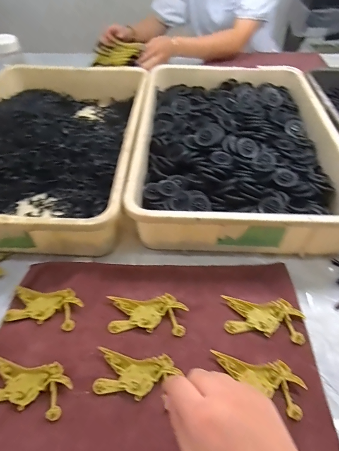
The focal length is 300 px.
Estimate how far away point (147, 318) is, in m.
0.40
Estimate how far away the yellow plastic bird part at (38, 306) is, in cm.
41.8
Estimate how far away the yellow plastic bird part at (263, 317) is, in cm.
40.4
